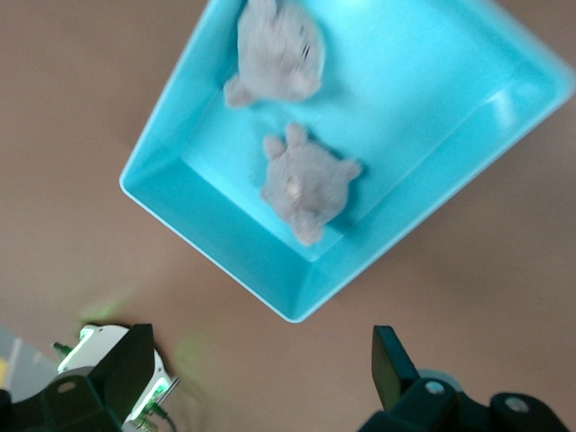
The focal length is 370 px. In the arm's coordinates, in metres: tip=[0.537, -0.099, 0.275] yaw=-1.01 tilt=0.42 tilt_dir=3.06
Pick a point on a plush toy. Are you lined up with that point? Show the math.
Plush toy: pixel (281, 56)
Going straight down, the gripper lands at: (335, 174)
Error right in the image ≈ -0.042 m
Error up in the image ≈ 0.113 m
Image right, in the arm's axes = (cos(yaw), sin(yaw)) = (cos(-1.01), sin(-1.01)) = (0.532, -0.847)
Image up, in the arm's axes = (-sin(yaw), cos(yaw)) = (0.847, 0.532)
Move = error right * image right + error up * image up = -0.042 * (0.532, -0.847) + 0.113 * (0.847, 0.532) = (0.073, 0.096) m
New position = tip + move = (0.537, -0.099) + (0.073, 0.096) = (0.610, -0.003) m
Distance to move = sqrt(0.073^2 + 0.096^2) = 0.121 m
Lined up (within 0.02 m)? 0.121 >= 0.02, so no
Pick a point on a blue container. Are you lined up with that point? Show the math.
Blue container: pixel (437, 82)
Going straight down, the gripper lands at: (335, 174)
Error right in the image ≈ 0.090 m
Error up in the image ≈ 0.085 m
Image right, in the arm's axes = (cos(yaw), sin(yaw)) = (cos(-1.01), sin(-1.01)) = (0.532, -0.847)
Image up, in the arm's axes = (-sin(yaw), cos(yaw)) = (0.847, 0.532)
Move = error right * image right + error up * image up = 0.090 * (0.532, -0.847) + 0.085 * (0.847, 0.532) = (0.120, -0.031) m
New position = tip + move = (0.537, -0.099) + (0.120, -0.031) = (0.657, -0.130) m
Distance to move = sqrt(0.120^2 + (-0.031)^2) = 0.124 m
Lined up (within 0.02 m)? 0.124 >= 0.02, so no
